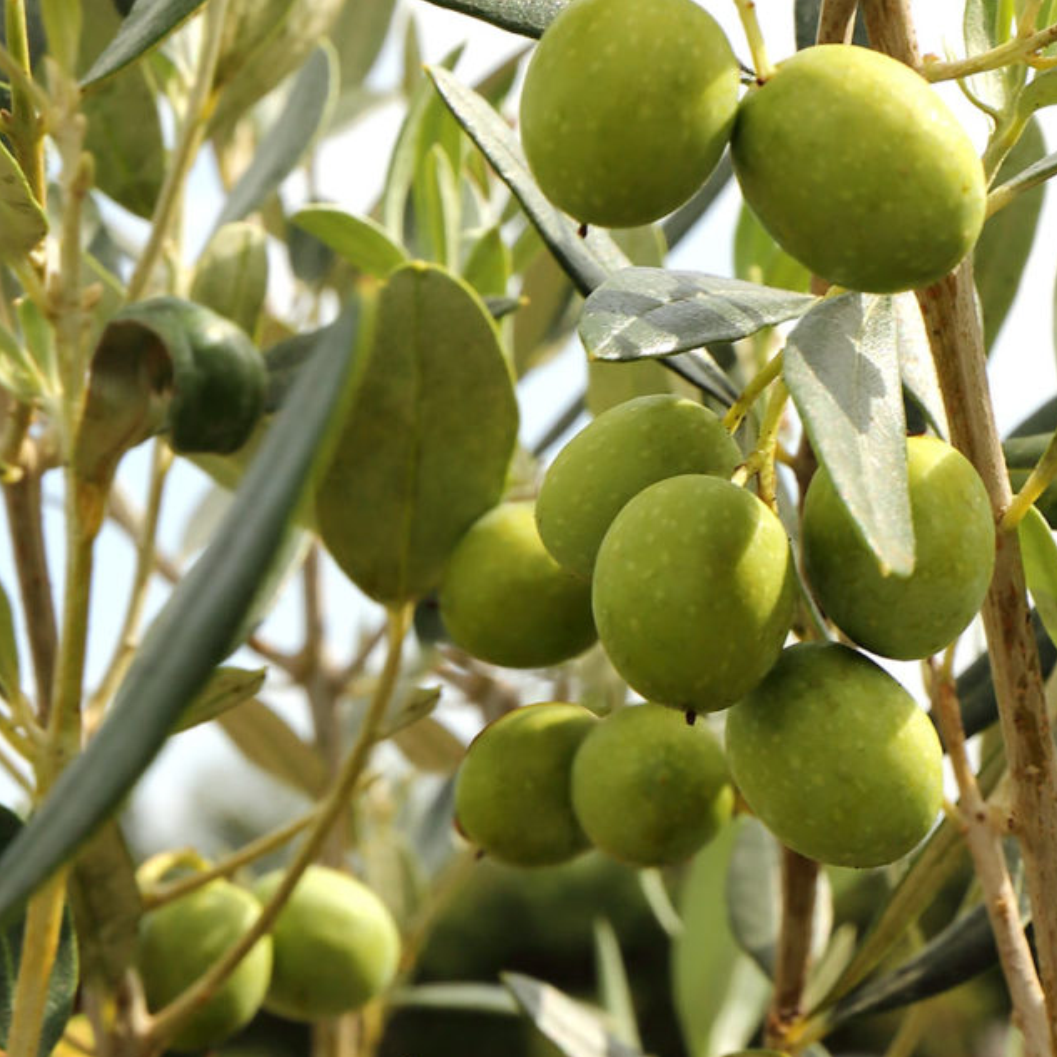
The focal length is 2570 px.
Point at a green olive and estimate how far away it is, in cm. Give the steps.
Location: (859, 171)
Opposite edges: (765, 82), (960, 261)
Size in pixels = √((960 - 765)² + (261 - 82)²) = 265 px
True size ≈ 2.2 cm
Distance from the camera = focal length · true size / size in pixels = 2570 · 2.2 / 265 = 21.3 cm
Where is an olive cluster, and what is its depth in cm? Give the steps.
Location: (680, 466)
Opposite edges: (687, 855), (713, 22)
Size in pixels = √((713 - 687)² + (855 - 22)²) = 833 px
True size ≈ 7.6 cm
Distance from the camera = focal length · true size / size in pixels = 2570 · 7.6 / 833 = 23.4 cm
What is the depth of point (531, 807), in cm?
30.8
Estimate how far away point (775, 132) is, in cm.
22.0
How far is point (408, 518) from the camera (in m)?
0.29
